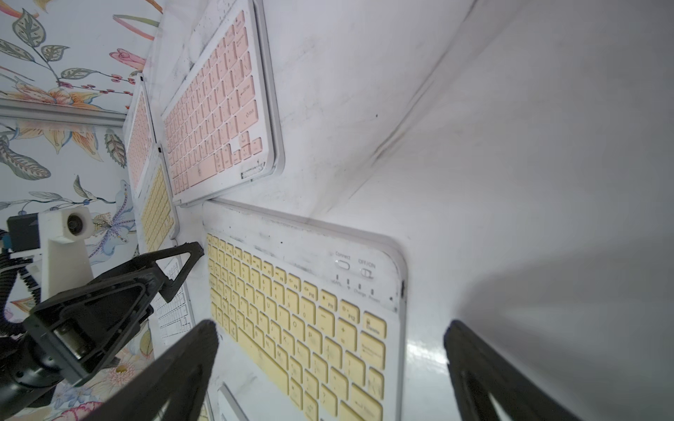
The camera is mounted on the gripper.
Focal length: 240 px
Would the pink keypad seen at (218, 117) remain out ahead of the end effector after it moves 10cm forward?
yes
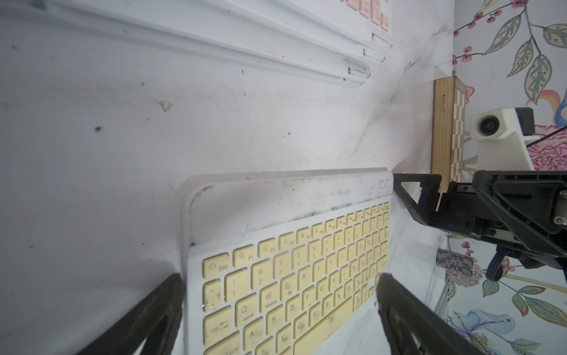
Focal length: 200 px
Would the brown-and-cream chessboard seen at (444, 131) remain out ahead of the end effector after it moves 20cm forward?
yes
